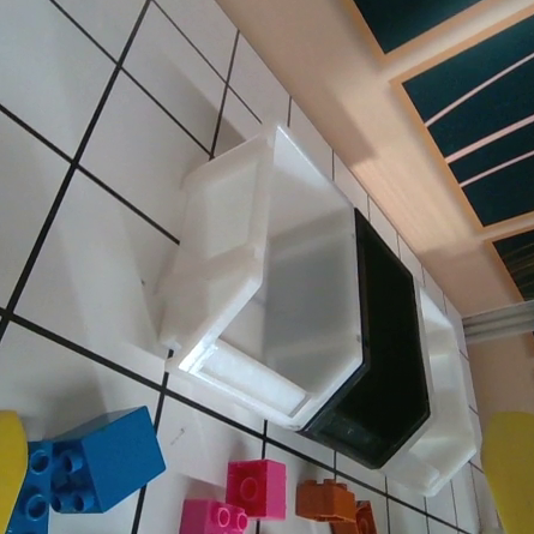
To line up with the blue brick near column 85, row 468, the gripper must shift left.
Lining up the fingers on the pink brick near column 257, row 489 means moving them 0.5 cm right and 17.3 cm down.
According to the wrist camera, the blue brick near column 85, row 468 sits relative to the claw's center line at 8.9 cm down.
